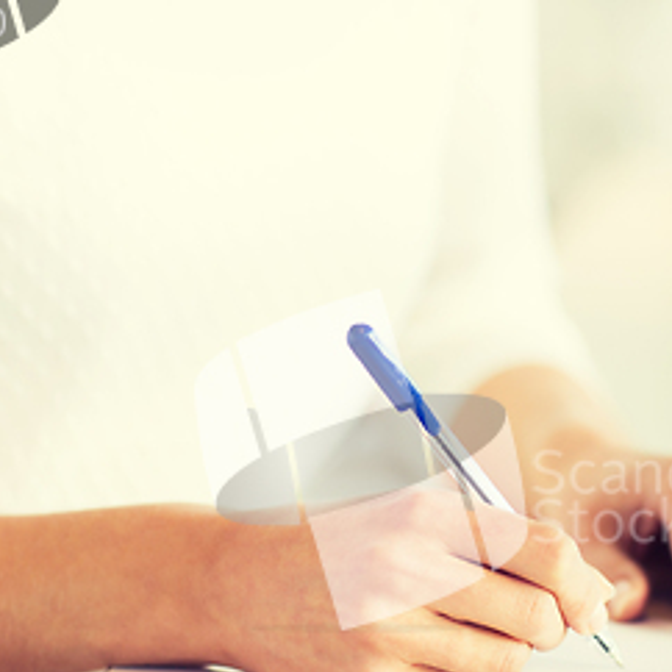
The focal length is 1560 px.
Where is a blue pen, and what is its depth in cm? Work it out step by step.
Pixel: (437, 434)
Endpoints: (351, 329), (623, 665)
Size in the image = sqrt((623 - 351)**2 + (665 - 329)**2) = 432 px
Physical size ~ 14.3 cm
Depth = focal length * physical size / size in the image = 1560 * 14.3 / 432 = 51.6 cm
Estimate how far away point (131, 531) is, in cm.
56.6
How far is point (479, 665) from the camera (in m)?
0.523
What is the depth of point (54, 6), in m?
0.698
